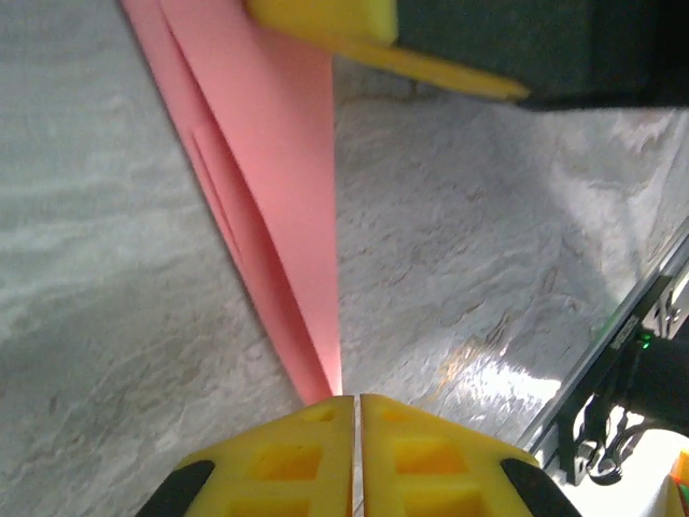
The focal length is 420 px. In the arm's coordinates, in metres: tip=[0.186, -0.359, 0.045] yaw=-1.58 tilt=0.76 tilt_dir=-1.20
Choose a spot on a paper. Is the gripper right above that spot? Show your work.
Paper: at (282, 194)
Going straight down, the gripper lands at: (278, 369)
Gap right in the picture ~ 0.002 m
Gap up in the picture ~ 0.048 m
Picture right, in the arm's axes = (cos(yaw), sin(yaw)) = (cos(-1.58), sin(-1.58)) = (-0.009, -1.000)
Picture up, in the arm's axes = (-sin(yaw), cos(yaw)) = (1.000, -0.009)
Move = gap right * picture right + gap up * picture up = 0.002 * (-0.009, -1.000) + 0.048 * (1.000, -0.009) = (0.048, -0.002) m
New position = tip + move = (0.186, -0.359) + (0.048, -0.002) = (0.234, -0.361) m
Distance to move = sqrt(0.048**2 + (-0.002)**2) = 0.048 m
Lined up (within 0.02 m)? 0.048 >= 0.02, so no
